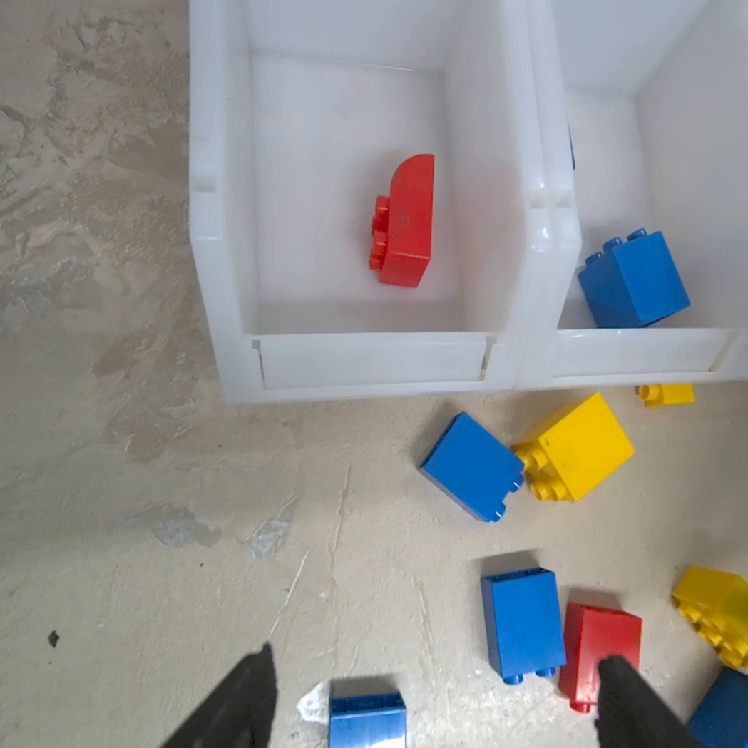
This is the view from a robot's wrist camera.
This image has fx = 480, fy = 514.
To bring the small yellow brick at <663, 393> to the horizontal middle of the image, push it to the left.
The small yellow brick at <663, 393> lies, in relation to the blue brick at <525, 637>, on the right side of it in the image.
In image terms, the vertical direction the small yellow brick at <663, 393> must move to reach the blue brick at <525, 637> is down.
